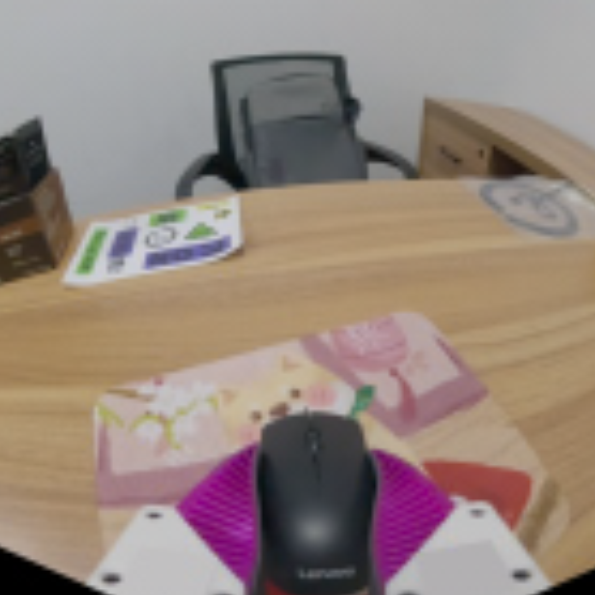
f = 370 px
Checking: how far is the surface at column 451, row 370 from my camera right now?
(A) 14.3 cm (B) 40.5 cm (C) 8.5 cm (D) 24.0 cm
D
Find the depth of the surface at column 537, row 169.
(A) 44.2 cm (B) 68.1 cm
B
Quick sanity check: the surface at column 169, row 451 more than 30 cm out from the camera?
(A) No (B) Yes
A
is the surface at column 421, row 36 nearer to camera compared to the surface at column 6, row 370
(A) Yes (B) No
B
